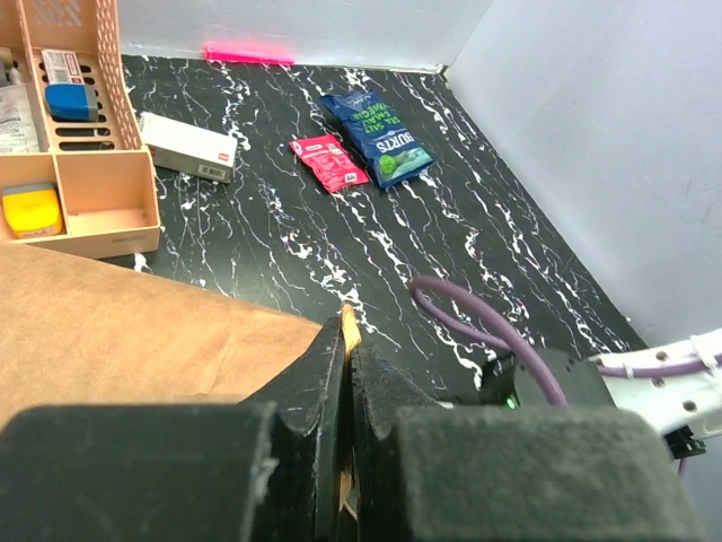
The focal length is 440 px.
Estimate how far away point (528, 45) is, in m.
0.86
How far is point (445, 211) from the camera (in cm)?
72.9
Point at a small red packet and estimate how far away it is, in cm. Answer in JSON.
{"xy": [322, 153], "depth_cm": 67.5}
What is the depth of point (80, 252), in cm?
43.6
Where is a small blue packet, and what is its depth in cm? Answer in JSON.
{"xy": [397, 158], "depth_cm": 71.1}
